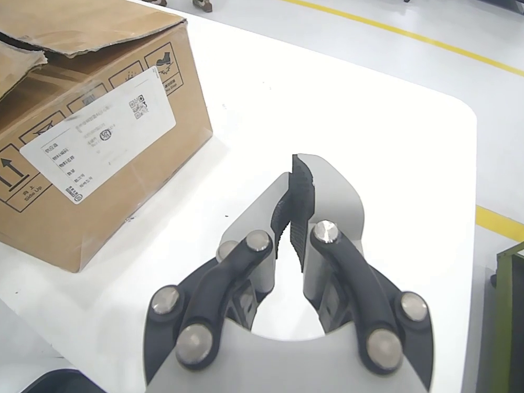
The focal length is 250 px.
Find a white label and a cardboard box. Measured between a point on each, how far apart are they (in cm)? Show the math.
White label: pixel (84, 149), depth ≈ 21.1 cm
Cardboard box: pixel (97, 42), depth ≈ 19.5 cm
Difference across the image ≈ 8.8 cm
Depth difference = 21.1 - 19.5 = 1.6 cm
Total distance = √(difference across the image² + depth difference²) = √(8.8² + 1.6²) = 8.9 cm
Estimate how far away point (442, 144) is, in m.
0.399
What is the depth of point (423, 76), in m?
1.640
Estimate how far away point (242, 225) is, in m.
0.096
